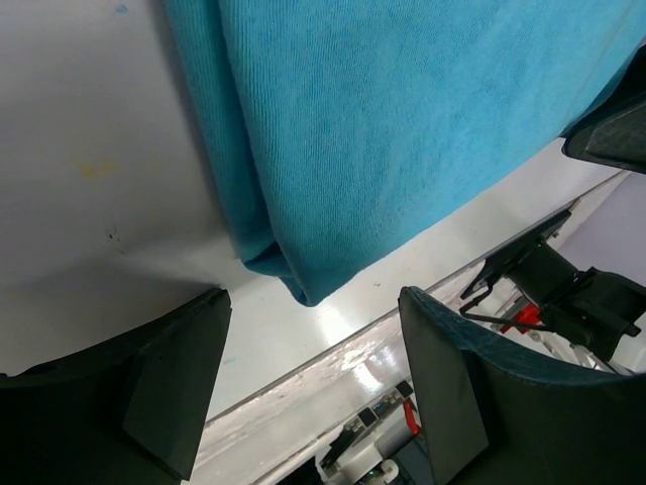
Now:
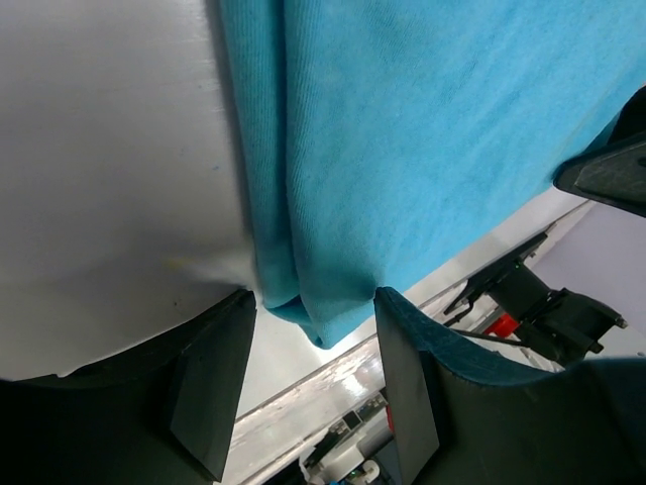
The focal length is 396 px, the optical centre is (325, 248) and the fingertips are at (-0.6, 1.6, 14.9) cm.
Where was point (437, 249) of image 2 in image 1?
[448, 187]
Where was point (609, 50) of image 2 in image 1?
out of view
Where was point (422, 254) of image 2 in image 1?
[430, 194]
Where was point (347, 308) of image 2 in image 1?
[336, 260]
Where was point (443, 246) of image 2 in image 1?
[455, 183]
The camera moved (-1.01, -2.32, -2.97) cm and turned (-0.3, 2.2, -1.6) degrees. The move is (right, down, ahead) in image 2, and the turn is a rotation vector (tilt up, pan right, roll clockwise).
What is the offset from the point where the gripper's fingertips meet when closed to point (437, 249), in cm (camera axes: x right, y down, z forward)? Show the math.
Match in image 1: (448, 187)
Lens distortion: small
Without the rotation = (448, 187) rotated by (0.3, -2.2, 1.6) degrees = (433, 189)
Parallax in y = 189 - 249 = -60 px
Pixels from centre = 189 - 248 = -59 px
Depth = (focal length * move down - pixels from centre * move ahead) / parallax = (396 * (-2.32) - (-59) * (-2.97)) / (-60) = (-918.72 - 175.23) / (-60) = -1093.95 / (-60) = 18.2 cm
Right of the camera = (x - centre x) * depth / focal length = (437 - 325) * 18.2 / 396 = 5.1 cm
Down from the camera = (y - centre y) * depth / focal length = (249 - 248) * 18.2 / 396 = 0.0 cm
Offset = (right, down, depth) - fingertips = (5.1, 0.0, 18.2) - (-0.6, 1.6, 14.9) = (5.7, -1.6, 3.3) cm
Would the fingertips close on that exact spot? no
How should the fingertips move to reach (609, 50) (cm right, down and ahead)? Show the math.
Match in image 1: out of view, so can't triangulate
Depth ~ 14.7 cm
Right of the camera ~ 10.7 cm
Down from the camera ~ -7.4 cm
Offset = (right, down, depth) - fingertips = (10.7, -7.4, 14.7) - (-0.6, 1.6, 14.9) = (11.3, -9.0, -0.2) cm
Would the fingertips close on that exact spot? no
